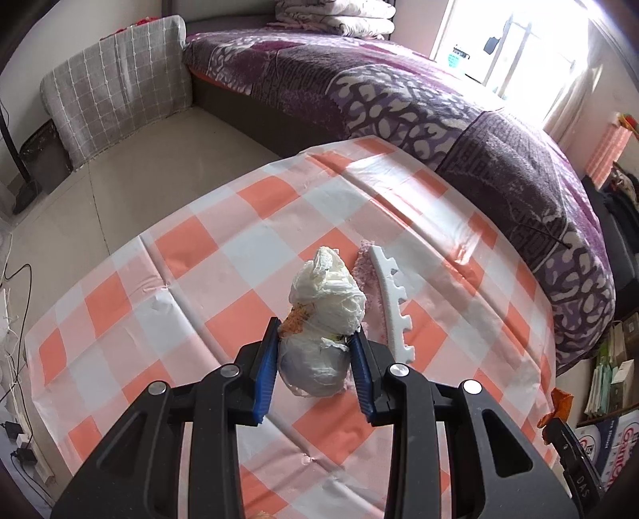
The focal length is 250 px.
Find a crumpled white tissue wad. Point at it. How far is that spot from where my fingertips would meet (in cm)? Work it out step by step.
Where the fingertips would meet: at (314, 328), depth ≈ 13.1 cm
Crumpled white tissue wad: at (326, 315), depth ≈ 10.2 cm
Forward = object depth − fingertip depth = 10.2 − 13.1 = -2.9 cm
Right of the fingertips ≈ 0.5 cm
Down from the fingertips ≈ -1.3 cm
Straight-line distance = √(forward² + right² + down²) = √((-2.9)² + 0.5² + (-1.3)²) = 3.2 cm
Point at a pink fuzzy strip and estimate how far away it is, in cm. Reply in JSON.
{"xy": [361, 265], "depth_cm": 23.4}
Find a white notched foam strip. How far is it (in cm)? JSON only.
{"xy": [389, 301], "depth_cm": 20.7}
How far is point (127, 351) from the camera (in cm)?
16.8
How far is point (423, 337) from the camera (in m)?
0.218
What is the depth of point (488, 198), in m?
0.333
